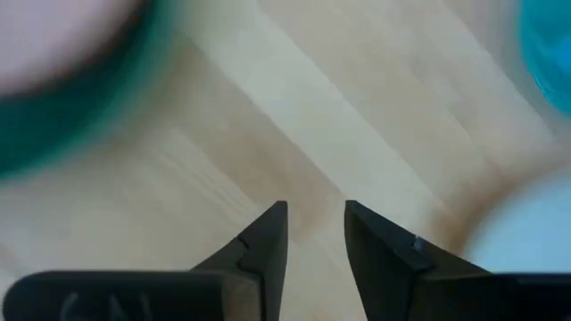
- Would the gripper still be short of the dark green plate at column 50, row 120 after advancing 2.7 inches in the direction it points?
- No
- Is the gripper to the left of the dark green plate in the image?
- No
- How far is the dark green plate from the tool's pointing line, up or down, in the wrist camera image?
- 0.9 inches up
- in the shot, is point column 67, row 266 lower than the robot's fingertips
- Yes
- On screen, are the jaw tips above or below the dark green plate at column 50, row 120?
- Below
